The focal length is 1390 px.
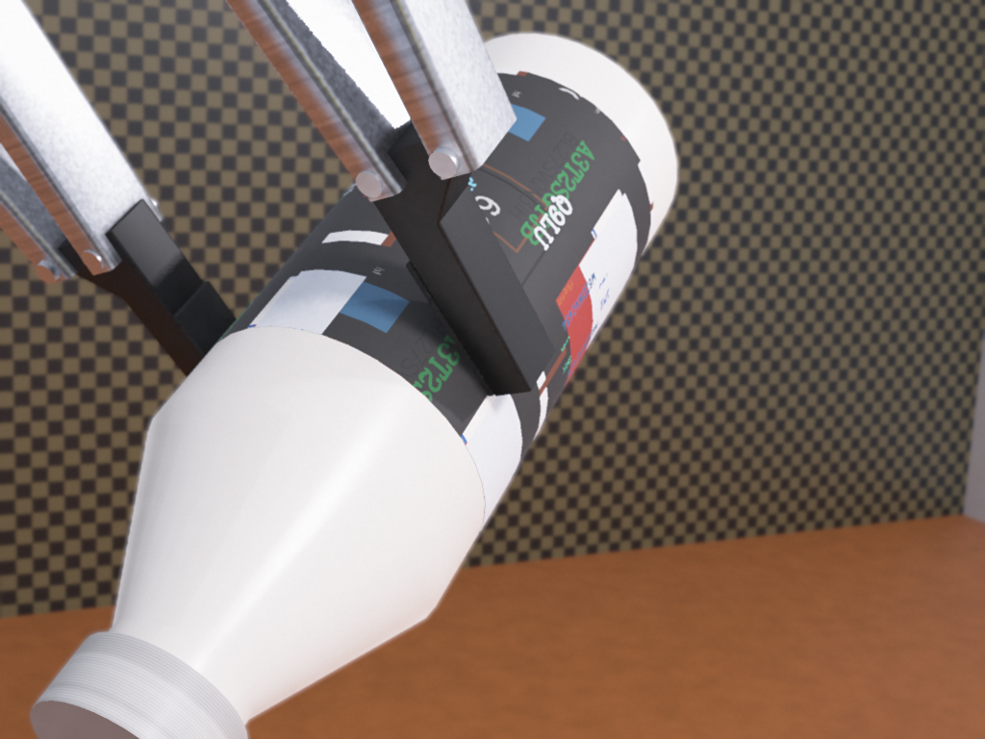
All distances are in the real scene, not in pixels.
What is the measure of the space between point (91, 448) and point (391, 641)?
0.75 m

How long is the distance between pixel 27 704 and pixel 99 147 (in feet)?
8.05

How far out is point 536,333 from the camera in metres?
0.24

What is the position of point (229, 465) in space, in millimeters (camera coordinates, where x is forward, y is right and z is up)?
(217, -41, -15)

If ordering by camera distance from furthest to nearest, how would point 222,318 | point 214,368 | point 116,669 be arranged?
point 222,318, point 214,368, point 116,669

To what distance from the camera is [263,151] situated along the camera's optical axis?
9.680 ft

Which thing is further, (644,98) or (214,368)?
(644,98)

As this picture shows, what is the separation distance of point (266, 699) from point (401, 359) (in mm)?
58

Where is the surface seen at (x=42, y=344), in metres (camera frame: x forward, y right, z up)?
(2.830, -0.918, 0.052)

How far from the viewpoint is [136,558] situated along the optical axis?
21.9 cm

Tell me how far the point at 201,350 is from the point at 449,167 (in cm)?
8.5

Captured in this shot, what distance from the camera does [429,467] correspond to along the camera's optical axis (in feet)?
0.74

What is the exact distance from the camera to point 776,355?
363.7 cm

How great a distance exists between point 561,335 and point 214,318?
0.222 ft

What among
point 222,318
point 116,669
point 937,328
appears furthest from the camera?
point 937,328

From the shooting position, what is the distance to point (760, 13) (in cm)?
341.8

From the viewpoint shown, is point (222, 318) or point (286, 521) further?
point (222, 318)

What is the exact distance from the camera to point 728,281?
3527 mm

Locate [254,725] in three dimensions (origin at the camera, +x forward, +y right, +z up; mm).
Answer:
(2461, -422, -631)

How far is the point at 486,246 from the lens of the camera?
226 mm

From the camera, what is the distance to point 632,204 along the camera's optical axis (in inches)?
11.18

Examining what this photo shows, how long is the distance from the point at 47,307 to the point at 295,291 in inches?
107.26

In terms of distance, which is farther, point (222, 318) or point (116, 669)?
point (222, 318)
